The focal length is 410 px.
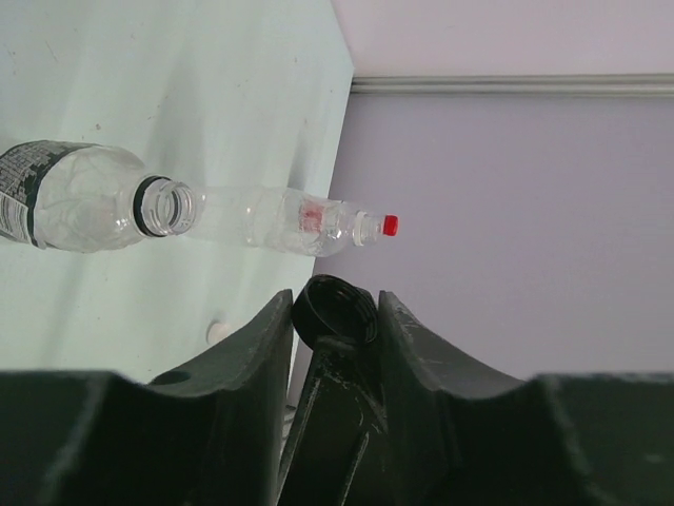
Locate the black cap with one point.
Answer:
(335, 309)

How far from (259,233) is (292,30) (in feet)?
1.26

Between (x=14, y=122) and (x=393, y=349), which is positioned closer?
(x=393, y=349)

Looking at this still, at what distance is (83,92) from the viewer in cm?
30.7

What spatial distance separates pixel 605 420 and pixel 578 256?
83.7 cm

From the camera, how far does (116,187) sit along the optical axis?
0.19 meters

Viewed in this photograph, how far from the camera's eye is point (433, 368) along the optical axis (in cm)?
8.4

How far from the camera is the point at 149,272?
1.295 feet

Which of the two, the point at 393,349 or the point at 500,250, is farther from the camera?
the point at 500,250

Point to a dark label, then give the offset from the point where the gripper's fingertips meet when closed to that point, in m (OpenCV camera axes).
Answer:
(23, 186), offset (-0.151, -0.051, 0.047)

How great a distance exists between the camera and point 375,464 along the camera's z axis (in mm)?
141

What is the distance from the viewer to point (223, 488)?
0.07 meters

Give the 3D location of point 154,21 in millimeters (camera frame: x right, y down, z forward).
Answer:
(-165, -208, 361)

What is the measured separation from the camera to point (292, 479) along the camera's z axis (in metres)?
0.15

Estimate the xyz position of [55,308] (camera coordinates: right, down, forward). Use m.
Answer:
(-0.216, 0.039, 0.308)

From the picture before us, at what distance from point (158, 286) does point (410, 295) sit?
20.52 inches

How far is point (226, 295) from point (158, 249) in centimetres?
14.3

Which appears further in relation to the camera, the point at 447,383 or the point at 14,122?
the point at 14,122

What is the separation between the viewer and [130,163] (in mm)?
202
